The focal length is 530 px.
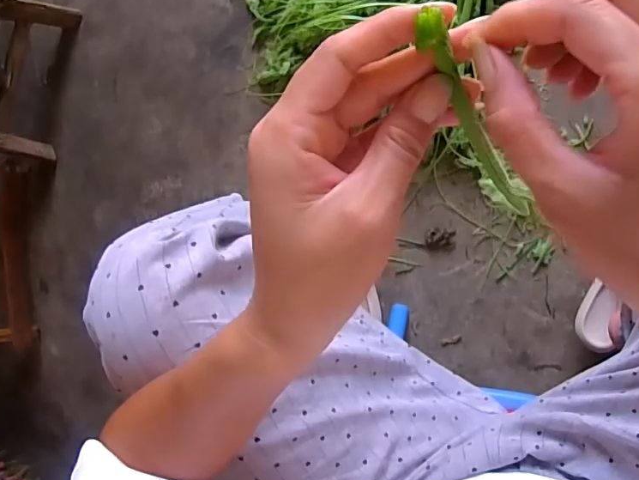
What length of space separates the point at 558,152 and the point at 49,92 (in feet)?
3.800

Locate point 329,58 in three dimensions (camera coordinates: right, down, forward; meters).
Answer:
(0.003, -0.063, 0.176)

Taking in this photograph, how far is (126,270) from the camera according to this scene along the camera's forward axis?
13.51 inches

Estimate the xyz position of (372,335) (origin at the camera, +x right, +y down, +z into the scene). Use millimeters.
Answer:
(49, 91, 497)

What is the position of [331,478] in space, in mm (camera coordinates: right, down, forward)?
(5, 195, 401)

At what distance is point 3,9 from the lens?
0.785m

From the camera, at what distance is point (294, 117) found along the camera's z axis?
18.1cm

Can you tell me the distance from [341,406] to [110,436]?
18.9 centimetres

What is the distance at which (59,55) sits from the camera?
1.008 meters

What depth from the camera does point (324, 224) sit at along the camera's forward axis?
0.183 meters

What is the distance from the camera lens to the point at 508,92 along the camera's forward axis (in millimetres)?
154

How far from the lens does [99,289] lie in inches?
13.98

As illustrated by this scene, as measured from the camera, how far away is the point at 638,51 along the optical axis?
0.118 m

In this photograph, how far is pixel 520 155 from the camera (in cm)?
15.5
